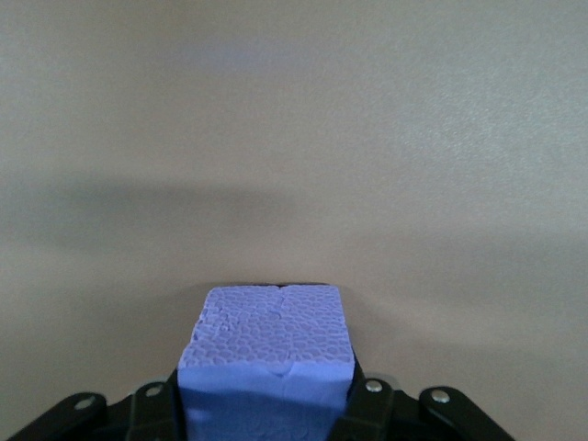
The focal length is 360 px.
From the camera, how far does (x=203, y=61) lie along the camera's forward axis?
0.16 metres

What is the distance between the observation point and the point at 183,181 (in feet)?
0.55

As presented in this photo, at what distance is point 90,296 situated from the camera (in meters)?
0.18

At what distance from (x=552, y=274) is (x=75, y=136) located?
0.23 meters

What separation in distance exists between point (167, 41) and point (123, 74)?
2.5 cm

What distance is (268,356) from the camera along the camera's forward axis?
11.0 cm

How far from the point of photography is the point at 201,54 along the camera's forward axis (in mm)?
157

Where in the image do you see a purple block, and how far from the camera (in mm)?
[268, 355], 110 mm

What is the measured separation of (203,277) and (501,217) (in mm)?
144

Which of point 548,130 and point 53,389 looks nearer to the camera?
point 548,130

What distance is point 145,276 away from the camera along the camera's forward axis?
0.582 ft

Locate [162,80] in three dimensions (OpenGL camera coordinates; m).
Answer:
(-0.061, 0.064, -0.160)

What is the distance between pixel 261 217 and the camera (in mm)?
169

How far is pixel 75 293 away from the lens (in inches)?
7.15

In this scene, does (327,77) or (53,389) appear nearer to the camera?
(327,77)

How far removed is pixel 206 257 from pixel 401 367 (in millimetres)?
111

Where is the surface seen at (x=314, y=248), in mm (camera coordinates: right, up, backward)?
(9, -13, -170)
